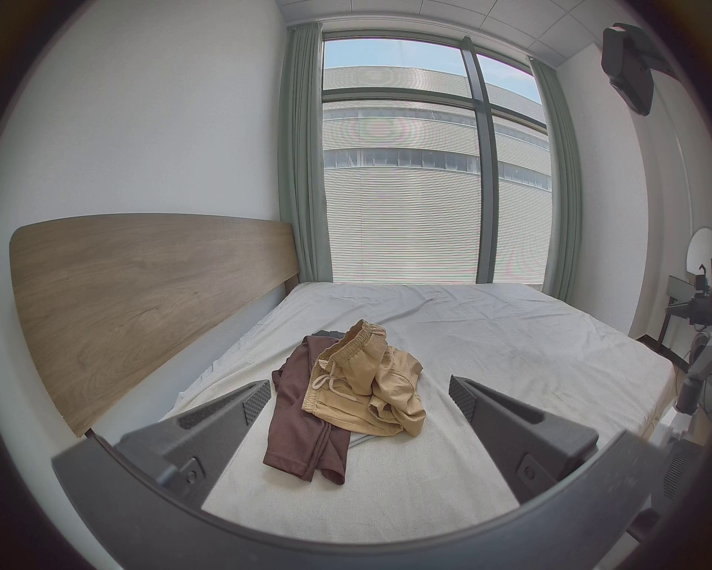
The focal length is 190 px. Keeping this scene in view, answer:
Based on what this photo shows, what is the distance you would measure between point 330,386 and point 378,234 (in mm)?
1320

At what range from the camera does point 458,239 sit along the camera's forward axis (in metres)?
1.522

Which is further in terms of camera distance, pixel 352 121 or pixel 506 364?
pixel 352 121

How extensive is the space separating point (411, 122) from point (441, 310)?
155.2cm

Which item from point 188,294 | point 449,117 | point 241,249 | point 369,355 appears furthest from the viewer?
point 449,117

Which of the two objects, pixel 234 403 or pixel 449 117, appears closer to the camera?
pixel 234 403

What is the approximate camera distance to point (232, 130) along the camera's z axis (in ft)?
2.193

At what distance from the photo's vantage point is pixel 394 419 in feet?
1.162

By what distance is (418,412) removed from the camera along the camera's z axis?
0.356 meters

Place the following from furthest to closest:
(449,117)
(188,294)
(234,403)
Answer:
(449,117) → (188,294) → (234,403)

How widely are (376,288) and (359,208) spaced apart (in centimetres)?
66.7

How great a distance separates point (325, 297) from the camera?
1164 millimetres

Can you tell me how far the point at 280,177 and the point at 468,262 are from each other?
1.724m

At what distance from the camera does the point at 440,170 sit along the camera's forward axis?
1388 millimetres

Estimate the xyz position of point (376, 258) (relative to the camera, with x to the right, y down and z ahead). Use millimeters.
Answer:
(171, -228, 1568)

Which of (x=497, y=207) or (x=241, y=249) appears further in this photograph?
(x=497, y=207)

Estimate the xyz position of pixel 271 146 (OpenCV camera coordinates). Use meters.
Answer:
(-0.593, -0.977, 1.099)

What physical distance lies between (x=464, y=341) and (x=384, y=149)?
1514mm

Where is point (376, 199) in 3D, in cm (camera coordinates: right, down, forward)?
(16.7, -69.7, 146.4)

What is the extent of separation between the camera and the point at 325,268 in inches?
58.54

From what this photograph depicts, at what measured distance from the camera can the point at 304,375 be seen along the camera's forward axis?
46.3cm

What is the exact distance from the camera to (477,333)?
27.56 inches

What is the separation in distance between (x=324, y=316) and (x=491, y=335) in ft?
2.446
